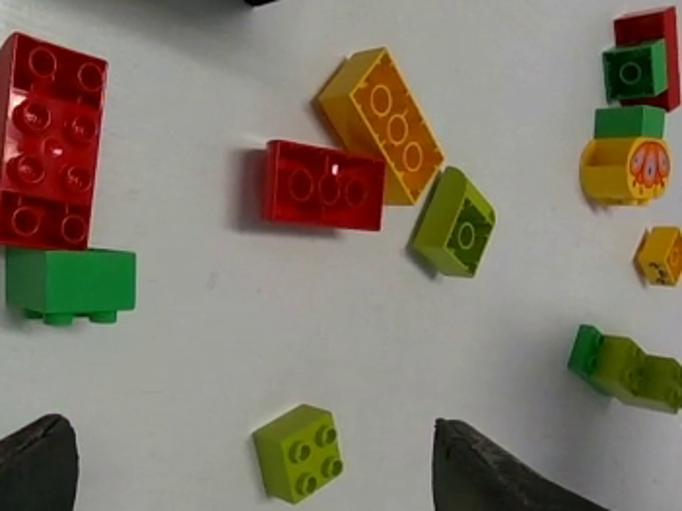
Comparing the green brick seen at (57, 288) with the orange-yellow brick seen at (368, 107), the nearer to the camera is the green brick.
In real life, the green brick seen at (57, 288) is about 0.042 metres long.
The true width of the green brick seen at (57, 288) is 0.023 metres.
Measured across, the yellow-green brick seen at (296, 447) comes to 0.037 metres.
